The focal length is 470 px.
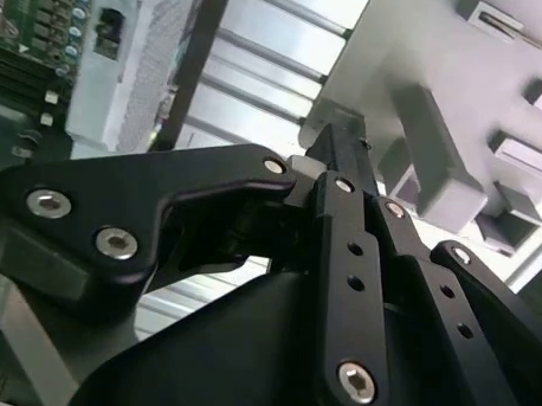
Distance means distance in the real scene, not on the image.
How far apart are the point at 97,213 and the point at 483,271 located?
9.2 centimetres

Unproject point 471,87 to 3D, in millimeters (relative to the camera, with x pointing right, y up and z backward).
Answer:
(152, 88, -340)

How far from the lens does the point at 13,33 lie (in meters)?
0.342

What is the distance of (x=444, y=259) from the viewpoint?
118 millimetres

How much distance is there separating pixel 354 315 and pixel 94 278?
41 millimetres

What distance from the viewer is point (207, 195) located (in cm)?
9.8

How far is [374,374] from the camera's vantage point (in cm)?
6.8

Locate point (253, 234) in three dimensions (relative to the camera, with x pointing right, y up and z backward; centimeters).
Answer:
(-0.4, -0.8, -11.4)

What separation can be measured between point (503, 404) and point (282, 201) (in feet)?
0.208

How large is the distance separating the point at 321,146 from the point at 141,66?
111mm

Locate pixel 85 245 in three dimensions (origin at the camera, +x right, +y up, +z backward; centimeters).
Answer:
(-2.8, -0.6, -7.3)

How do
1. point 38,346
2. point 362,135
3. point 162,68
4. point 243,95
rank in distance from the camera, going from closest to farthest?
point 38,346, point 162,68, point 362,135, point 243,95

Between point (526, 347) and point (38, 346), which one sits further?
point (526, 347)

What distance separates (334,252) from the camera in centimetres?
9.1

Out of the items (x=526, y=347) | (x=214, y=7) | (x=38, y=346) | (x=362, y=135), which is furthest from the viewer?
(x=362, y=135)

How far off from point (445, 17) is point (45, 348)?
1.068 feet

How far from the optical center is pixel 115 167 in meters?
0.091

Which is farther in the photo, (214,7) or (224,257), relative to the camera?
(214,7)

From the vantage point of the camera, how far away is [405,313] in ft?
0.316

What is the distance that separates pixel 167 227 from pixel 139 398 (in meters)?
0.040

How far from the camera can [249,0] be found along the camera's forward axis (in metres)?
0.329

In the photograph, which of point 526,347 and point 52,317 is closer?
point 52,317

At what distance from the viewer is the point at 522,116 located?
349 mm
